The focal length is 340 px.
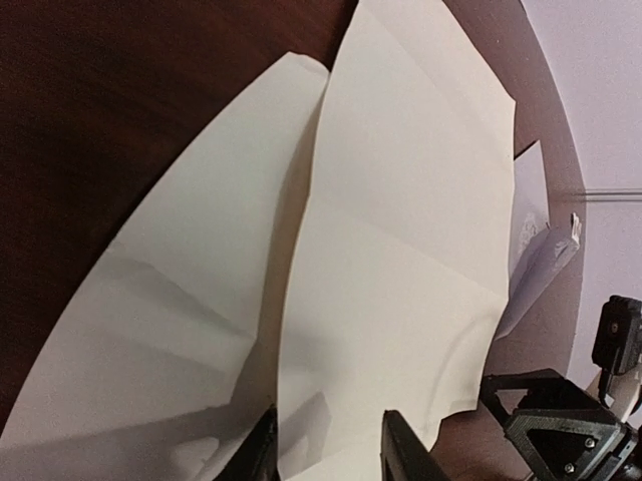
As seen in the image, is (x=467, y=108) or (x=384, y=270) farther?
(x=467, y=108)

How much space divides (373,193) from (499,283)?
0.145 metres

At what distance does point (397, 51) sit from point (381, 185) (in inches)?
2.77

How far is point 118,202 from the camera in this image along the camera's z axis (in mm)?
70

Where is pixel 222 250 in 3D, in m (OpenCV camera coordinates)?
(-0.029, 0.000, 0.088)

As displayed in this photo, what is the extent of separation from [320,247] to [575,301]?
733 millimetres

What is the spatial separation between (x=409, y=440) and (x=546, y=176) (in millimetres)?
390

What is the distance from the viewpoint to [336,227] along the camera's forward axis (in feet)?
0.379

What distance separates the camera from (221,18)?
0.083 metres

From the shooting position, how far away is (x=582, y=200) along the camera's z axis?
0.657 meters

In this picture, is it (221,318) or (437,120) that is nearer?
(221,318)

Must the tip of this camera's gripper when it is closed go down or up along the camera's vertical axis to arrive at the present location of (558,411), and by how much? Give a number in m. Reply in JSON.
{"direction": "down", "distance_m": 0.044}

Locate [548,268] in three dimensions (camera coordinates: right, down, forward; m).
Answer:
(0.180, 0.014, 0.239)

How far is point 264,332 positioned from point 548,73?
586 millimetres

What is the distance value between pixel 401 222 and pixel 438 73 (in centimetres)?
9.7

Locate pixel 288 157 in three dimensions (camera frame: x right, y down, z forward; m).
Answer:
(-0.013, -0.029, 0.102)

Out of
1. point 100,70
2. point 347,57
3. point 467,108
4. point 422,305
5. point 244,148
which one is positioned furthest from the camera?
point 467,108

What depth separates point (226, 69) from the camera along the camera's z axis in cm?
8.6

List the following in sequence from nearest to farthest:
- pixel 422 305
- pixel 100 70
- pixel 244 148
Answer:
pixel 100 70 → pixel 244 148 → pixel 422 305

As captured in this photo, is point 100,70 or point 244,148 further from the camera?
point 244,148

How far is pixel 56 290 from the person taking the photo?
6.0 cm

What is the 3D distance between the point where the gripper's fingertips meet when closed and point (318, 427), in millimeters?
22

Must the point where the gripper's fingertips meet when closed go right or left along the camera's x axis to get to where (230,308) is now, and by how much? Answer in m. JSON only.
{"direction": "left", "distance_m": 0.029}

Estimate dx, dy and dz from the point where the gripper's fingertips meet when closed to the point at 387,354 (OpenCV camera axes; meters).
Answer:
(0.023, -0.009, 0.044)

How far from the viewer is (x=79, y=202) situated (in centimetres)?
6.3

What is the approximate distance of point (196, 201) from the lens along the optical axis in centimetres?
8.3

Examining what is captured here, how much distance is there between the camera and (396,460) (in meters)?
0.069
